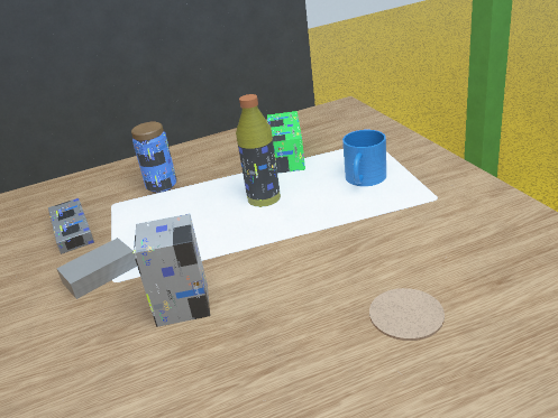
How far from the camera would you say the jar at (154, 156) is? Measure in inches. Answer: 40.5 in.
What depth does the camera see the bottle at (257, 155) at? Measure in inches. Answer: 36.4 in.
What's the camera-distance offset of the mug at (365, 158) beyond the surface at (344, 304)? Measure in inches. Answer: 8.8 in.
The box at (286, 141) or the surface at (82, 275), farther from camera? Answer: The box at (286, 141).
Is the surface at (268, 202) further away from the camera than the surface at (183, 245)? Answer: Yes.
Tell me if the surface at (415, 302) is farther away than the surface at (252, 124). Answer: No.
